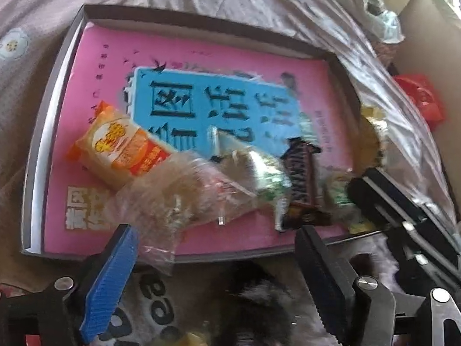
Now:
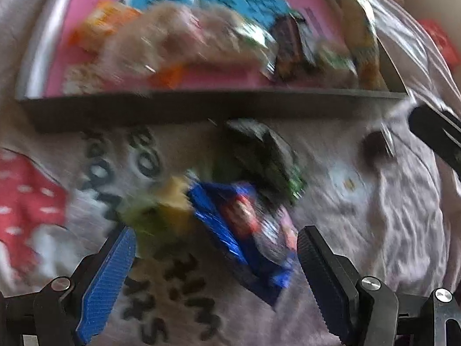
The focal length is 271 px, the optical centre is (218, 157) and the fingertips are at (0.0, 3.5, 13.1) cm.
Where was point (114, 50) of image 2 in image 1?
[127, 212]
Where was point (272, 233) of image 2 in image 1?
out of view
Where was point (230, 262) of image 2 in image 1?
out of view
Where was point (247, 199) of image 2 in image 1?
out of view
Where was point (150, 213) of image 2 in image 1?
out of view
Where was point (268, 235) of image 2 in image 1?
out of view
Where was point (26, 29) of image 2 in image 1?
[17, 121]
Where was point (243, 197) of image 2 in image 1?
out of view
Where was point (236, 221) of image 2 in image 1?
out of view
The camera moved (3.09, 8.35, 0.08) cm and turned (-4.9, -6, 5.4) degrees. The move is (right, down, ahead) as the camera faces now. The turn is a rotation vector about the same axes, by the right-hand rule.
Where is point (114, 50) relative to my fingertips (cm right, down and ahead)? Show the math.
In image 1: (127, 212)
Lens distortion: too large to triangulate
Depth ~ 13.7 cm
Right of the camera ~ -5.9 cm
Down from the camera ~ -6.1 cm
Offset = (right, down, depth) - fingertips = (-5.9, -6.1, 13.7) - (0.0, 3.5, 13.1) = (-5.9, -9.6, 0.6) cm
Between the fingers? no
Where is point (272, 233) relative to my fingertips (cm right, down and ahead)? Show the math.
In image 1: out of view, so can't triangulate
Depth ~ 13.4 cm
Right of the camera = (x - centre x) * depth / focal length = (272 - 218) * 13.4 / 271 = 2.7 cm
Down from the camera = (y - centre y) * depth / focal length = (233 - 157) * 13.4 / 271 = 3.8 cm
Offset = (right, down, depth) - fingertips = (2.7, 3.8, 13.4) - (0.0, 3.5, 13.1) = (2.7, 0.3, 0.3) cm
Between the fingers? maybe
